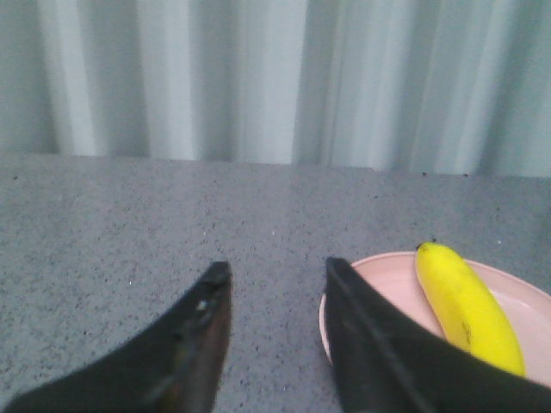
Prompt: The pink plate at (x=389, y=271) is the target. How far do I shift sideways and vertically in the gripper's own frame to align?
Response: 106mm right; 132mm down.

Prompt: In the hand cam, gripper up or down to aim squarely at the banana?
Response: Down.

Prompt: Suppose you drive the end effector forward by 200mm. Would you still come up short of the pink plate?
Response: Yes.

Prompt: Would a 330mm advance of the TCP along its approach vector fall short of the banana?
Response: No.

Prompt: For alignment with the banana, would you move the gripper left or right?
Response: Right.

